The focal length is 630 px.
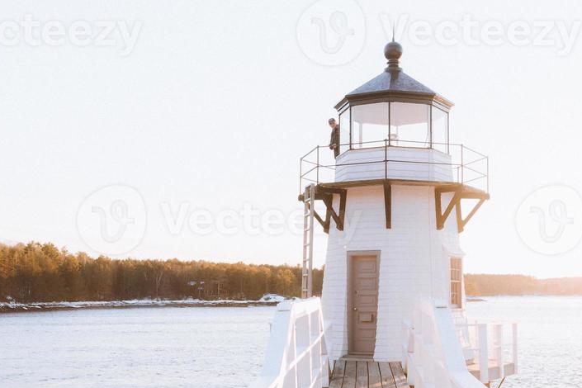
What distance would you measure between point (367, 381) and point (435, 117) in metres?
6.80

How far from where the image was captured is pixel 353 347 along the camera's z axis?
13.7 metres

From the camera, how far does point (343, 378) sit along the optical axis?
34.9 feet

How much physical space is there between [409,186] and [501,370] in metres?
4.60

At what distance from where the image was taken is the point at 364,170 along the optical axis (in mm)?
13790

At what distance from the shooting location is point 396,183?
1345 centimetres

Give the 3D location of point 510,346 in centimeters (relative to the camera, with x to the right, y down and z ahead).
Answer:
(535, 370, 1463)

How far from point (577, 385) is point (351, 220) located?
20334 mm

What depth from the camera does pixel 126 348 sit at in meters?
51.0

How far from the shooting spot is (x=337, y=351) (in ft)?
45.0

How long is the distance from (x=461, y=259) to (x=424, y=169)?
2.39 meters

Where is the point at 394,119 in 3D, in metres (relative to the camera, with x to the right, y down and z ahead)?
(2.41, -1.71, 14.55)

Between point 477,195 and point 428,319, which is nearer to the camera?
point 428,319

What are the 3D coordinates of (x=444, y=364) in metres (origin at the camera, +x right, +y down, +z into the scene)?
(1.26, 1.39, 4.98)

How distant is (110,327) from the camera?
262ft

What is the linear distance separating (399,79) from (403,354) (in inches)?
241

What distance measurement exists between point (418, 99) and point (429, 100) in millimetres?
268

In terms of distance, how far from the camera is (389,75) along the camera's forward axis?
14.6 m

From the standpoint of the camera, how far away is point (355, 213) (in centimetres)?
1400
